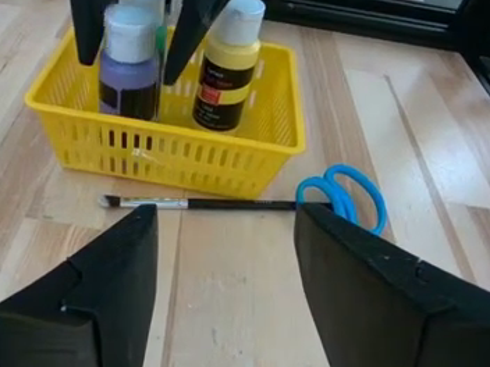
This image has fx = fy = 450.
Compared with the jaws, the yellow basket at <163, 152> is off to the left.
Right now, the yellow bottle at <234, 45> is 0.18m from the gripper tips.
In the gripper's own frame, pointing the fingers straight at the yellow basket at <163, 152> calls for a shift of 0.03m to the left and 0.03m down.
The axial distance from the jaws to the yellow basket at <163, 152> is 0.14m.
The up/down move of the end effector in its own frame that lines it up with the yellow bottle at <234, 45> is 0.02m up.
